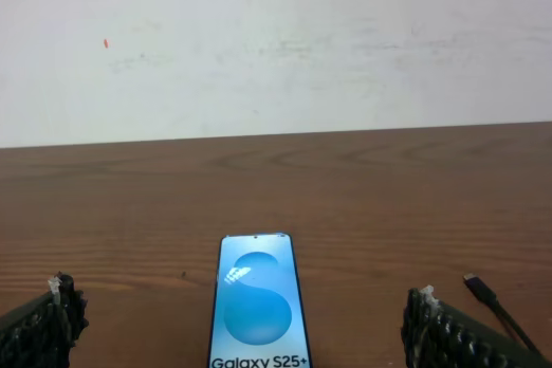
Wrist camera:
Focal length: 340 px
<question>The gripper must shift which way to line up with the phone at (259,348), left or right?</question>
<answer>right</answer>
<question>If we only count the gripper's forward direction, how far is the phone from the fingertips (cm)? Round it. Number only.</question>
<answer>11</answer>
